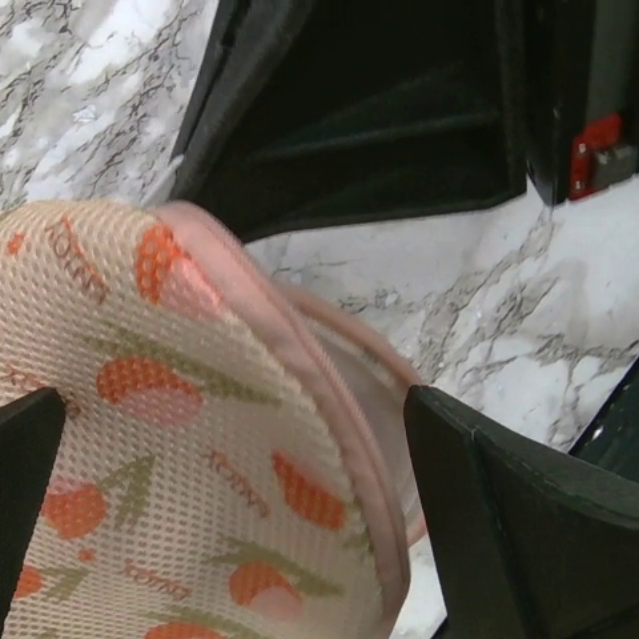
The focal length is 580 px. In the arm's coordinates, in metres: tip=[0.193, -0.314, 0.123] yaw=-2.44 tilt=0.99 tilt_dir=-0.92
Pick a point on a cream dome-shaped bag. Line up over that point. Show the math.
Cream dome-shaped bag: at (229, 525)
Where the gripper would land: (232, 399)
Error right in the picture ≈ -0.001 m
Error up in the picture ≈ -0.029 m
Picture right, in the arm's axes = (cos(yaw), sin(yaw)) = (cos(-2.44), sin(-2.44)) = (-0.764, -0.645)
Picture up, in the arm's axes = (-sin(yaw), cos(yaw)) = (0.645, -0.764)
Move = error right * picture right + error up * picture up = -0.001 * (-0.764, -0.645) + (-0.029) * (0.645, -0.764) = (-0.018, 0.023) m
Target = tip + move = (0.193, -0.314) + (-0.018, 0.023) = (0.175, -0.291) m
Distance to move = sqrt((-0.018)^2 + 0.023^2) = 0.029 m
Lined up to begin with (within 0.02 m)? 0.029 >= 0.02, so no
